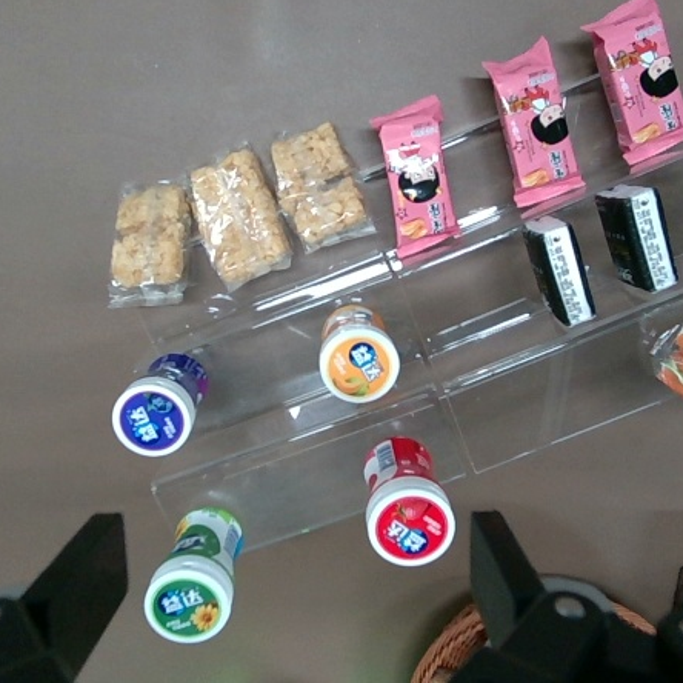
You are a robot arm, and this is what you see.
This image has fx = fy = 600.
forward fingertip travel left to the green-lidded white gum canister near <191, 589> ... 0.202m
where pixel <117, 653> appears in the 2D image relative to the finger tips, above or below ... below
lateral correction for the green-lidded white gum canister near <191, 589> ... 0.086m left
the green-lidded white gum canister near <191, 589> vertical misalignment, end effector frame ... 0.149m down
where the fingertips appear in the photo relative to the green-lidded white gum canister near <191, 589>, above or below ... above
